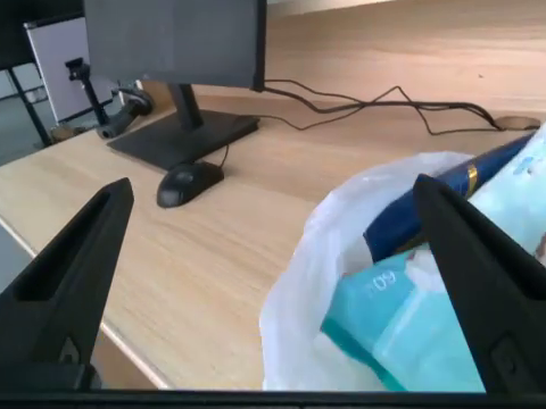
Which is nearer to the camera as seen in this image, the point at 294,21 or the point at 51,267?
the point at 51,267

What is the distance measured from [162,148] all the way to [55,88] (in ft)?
2.23

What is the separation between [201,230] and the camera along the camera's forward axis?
383 mm

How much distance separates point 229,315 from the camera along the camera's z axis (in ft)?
0.91

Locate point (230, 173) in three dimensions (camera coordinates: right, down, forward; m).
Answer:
(-0.056, -0.041, 0.487)

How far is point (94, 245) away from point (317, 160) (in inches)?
16.08

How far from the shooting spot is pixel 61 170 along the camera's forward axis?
23.71 inches

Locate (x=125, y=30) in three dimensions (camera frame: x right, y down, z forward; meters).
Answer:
(-0.242, -0.287, 0.592)

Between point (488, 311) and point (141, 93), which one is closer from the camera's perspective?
point (488, 311)

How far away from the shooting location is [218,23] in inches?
17.23

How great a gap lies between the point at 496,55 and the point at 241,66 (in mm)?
317

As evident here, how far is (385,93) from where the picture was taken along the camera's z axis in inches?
22.98

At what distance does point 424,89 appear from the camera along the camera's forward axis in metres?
0.55

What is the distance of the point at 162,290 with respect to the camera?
311mm

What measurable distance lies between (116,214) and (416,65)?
53.3cm

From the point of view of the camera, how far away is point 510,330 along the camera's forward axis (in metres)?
0.08

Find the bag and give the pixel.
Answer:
(341,238)

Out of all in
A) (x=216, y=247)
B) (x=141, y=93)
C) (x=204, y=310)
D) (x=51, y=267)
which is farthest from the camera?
(x=141, y=93)

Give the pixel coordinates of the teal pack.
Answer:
(398,312)
